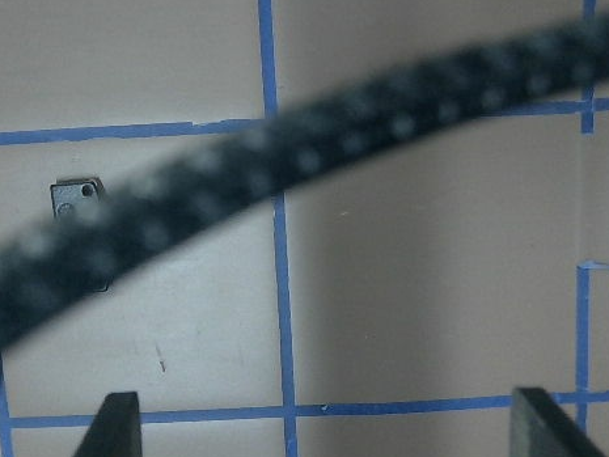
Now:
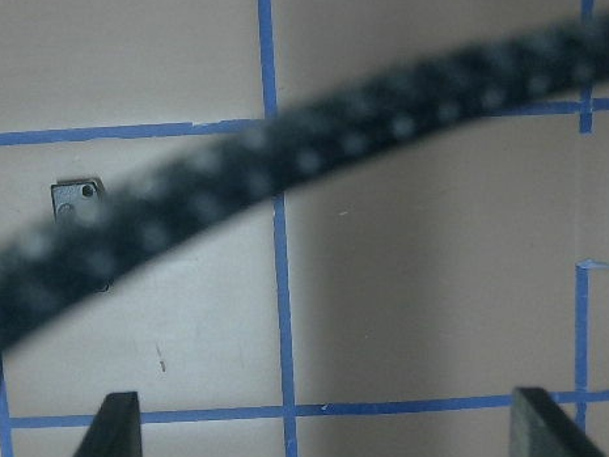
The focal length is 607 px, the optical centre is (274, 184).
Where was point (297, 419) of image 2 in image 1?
[298, 419]
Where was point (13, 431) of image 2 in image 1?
[13, 431]
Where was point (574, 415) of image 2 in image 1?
[575, 416]
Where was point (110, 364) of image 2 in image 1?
[110, 364]
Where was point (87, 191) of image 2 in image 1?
[86, 191]
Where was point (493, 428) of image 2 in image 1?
[493, 429]
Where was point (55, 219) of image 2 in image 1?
[55, 218]
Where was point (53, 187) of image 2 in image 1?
[52, 187]
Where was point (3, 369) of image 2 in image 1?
[2, 369]
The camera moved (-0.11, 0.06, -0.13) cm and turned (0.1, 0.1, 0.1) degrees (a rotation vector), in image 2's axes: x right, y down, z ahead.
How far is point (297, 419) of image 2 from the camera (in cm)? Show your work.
In image 1: (298, 419)
Lens distortion: small
Without the rotation = (298, 419) rotated by (-0.1, -0.1, -0.1) degrees = (297, 420)
Shift in y = 420 - 419 = 1 px, too small to triangulate
Depth: about 50.8 cm
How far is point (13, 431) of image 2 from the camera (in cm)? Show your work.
In image 1: (13, 431)
Lens distortion: small
Without the rotation = (13, 431) rotated by (-0.1, -0.1, -0.1) degrees = (12, 433)
Shift in y = 433 - 431 = 2 px, too small to triangulate
Depth: about 51.3 cm
